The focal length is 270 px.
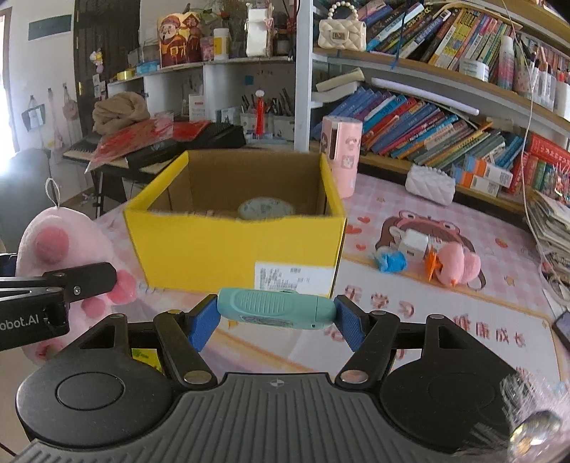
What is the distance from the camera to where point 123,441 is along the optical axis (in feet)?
0.105

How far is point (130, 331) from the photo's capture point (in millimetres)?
78

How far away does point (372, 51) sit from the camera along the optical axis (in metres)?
0.528

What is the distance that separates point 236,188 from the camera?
456 mm

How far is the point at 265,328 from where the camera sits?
277 millimetres

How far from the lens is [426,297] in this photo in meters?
0.311

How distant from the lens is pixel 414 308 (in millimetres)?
296

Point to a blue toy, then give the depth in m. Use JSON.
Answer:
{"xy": [392, 262], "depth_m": 0.342}

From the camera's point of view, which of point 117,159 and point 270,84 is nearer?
point 117,159

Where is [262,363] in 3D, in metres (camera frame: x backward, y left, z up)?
(-0.243, 0.013, -0.125)

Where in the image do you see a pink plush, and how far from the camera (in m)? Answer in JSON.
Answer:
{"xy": [460, 265], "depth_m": 0.300}

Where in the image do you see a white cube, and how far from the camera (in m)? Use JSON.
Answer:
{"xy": [413, 246], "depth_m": 0.365}

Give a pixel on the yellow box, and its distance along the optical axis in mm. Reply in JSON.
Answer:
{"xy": [232, 249], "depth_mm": 272}

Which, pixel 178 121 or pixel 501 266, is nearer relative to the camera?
pixel 501 266

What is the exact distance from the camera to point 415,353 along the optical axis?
0.793 feet

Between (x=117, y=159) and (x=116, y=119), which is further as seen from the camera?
(x=116, y=119)

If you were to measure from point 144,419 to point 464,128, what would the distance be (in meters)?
0.801

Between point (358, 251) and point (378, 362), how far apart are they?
34.7cm

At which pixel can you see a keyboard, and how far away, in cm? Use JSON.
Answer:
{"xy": [153, 150], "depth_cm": 66.6}

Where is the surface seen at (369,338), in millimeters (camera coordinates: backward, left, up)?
(-74, -28, -31)

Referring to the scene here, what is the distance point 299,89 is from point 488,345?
0.691 metres

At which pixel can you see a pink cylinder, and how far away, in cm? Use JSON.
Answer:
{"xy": [340, 153], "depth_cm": 48.1}

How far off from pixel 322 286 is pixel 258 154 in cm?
24.1
